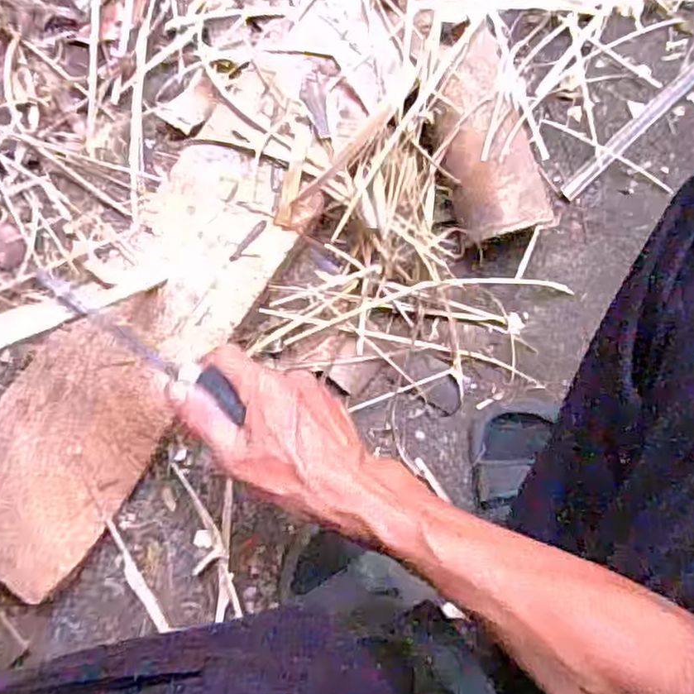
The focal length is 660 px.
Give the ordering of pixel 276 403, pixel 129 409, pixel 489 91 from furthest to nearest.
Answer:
pixel 129 409, pixel 489 91, pixel 276 403

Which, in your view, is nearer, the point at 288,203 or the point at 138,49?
the point at 288,203

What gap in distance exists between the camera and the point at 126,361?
57.7cm

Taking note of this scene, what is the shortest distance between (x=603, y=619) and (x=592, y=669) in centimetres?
2.3

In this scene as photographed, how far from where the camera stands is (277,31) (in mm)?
555

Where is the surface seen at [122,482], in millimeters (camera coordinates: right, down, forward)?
(-176, 105, 594)

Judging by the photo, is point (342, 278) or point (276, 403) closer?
point (276, 403)

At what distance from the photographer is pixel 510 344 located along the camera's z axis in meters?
0.61

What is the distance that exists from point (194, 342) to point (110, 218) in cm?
14.3

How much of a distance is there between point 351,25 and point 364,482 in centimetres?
37.6

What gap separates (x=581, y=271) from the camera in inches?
23.75

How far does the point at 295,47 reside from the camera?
0.55 meters

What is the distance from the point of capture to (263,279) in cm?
56.2

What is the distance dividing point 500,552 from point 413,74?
0.38 m

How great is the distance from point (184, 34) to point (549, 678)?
0.57 metres

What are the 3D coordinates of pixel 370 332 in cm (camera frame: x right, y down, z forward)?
(2.3, -1.4, 60.4)

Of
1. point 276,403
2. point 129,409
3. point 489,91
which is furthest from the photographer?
point 129,409

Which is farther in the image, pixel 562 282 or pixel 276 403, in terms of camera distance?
pixel 562 282

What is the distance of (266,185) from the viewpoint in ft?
1.82

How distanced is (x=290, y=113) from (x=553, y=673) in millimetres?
432

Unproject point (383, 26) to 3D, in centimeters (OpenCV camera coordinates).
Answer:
(3.0, -27.5, 53.9)

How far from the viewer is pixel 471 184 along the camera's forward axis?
544mm

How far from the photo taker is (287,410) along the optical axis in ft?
1.40
